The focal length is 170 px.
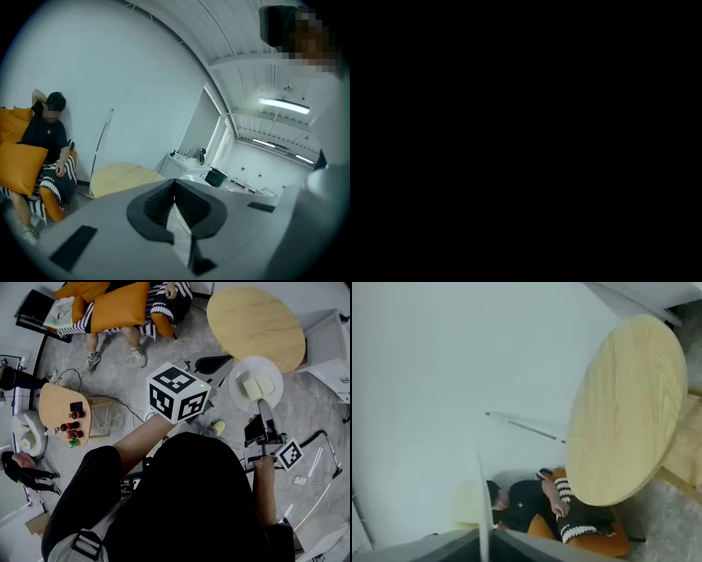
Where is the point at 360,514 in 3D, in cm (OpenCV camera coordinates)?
(-220.8, 119.8, 147.5)

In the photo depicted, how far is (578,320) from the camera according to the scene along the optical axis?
971 millimetres

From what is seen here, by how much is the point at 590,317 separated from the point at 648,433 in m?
0.915

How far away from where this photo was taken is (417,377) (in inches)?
41.01

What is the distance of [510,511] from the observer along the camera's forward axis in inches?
44.29

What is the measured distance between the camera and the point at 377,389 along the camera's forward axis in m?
1.045

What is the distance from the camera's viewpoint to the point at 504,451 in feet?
3.966

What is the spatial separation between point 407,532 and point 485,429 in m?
1.731

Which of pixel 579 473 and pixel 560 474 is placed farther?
pixel 560 474

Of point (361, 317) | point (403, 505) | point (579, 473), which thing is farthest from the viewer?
point (403, 505)

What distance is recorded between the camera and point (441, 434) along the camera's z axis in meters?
1.165

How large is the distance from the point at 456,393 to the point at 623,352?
3.141ft

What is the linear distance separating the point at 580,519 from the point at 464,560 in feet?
2.821

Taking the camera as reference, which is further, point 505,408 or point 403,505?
point 403,505

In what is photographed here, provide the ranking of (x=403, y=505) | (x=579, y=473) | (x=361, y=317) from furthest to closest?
1. (x=403, y=505)
2. (x=361, y=317)
3. (x=579, y=473)

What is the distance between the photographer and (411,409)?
3.622 ft

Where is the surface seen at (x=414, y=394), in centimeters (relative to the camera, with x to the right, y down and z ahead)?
(-77.9, -21.3, 107.5)

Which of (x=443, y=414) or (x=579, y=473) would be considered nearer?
(x=579, y=473)

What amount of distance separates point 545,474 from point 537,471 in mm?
76

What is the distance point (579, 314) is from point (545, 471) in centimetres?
102.8

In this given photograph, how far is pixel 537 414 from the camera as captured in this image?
114.0cm

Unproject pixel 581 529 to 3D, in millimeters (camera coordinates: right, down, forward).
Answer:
(275, 487, 721)

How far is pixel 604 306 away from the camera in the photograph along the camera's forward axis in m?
0.944
